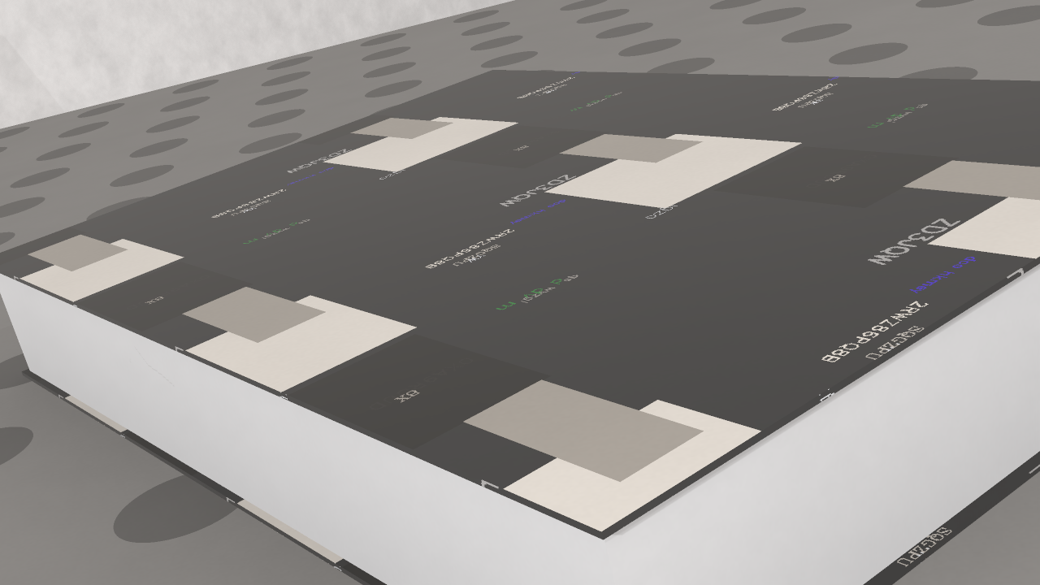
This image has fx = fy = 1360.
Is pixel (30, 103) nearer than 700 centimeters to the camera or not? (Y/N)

Y.

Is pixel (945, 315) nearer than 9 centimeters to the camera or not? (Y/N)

N.

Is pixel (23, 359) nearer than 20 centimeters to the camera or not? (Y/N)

N.

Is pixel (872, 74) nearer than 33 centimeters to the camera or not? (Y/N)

N.

